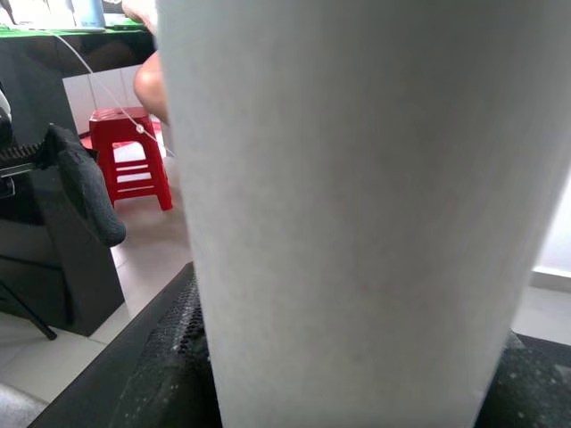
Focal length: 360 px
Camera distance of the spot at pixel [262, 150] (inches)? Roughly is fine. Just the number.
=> 2
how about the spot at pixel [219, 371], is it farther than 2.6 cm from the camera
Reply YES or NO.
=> YES
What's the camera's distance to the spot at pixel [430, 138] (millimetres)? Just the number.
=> 43
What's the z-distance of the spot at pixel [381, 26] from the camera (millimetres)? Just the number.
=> 39
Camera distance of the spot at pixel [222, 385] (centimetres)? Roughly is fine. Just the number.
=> 6
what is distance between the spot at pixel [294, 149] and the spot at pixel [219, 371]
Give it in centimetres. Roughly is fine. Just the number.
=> 4
